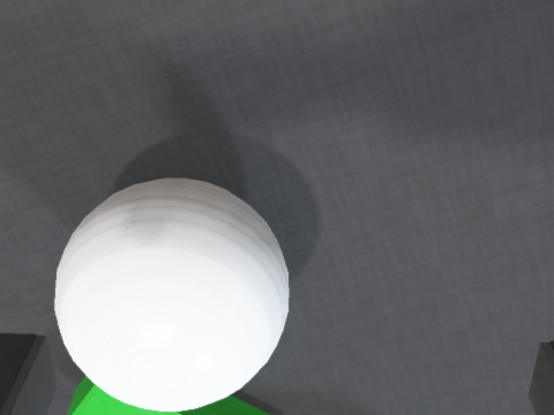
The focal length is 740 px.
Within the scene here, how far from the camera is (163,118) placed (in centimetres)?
19.1

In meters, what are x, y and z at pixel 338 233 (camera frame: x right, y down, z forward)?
(0.017, 0.007, 0.208)

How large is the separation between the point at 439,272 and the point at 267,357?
63mm

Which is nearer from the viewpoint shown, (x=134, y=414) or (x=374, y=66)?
(x=374, y=66)

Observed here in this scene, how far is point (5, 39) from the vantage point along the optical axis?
181 millimetres

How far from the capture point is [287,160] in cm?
19.6

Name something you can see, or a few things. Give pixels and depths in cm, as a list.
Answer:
- ball (172, 294): 15.6 cm

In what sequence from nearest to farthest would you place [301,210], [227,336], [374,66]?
[227,336]
[374,66]
[301,210]

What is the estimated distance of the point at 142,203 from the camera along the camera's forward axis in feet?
0.548

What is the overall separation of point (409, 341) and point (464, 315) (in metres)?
0.019

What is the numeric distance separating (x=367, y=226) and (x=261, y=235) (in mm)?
44

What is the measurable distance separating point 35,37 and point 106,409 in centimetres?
10.9

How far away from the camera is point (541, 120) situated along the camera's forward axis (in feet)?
0.615

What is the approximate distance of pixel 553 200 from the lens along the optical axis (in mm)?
200

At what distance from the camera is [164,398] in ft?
0.544

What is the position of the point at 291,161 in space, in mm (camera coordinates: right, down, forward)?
(4, -12, 196)

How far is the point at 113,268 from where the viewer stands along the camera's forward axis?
15.9 centimetres
